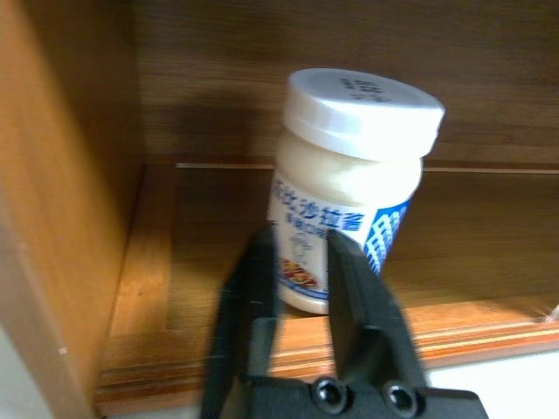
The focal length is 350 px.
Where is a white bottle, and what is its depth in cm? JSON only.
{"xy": [354, 143], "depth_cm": 11.0}
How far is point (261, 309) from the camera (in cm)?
7.4
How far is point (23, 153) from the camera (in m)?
0.072
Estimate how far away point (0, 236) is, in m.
0.069
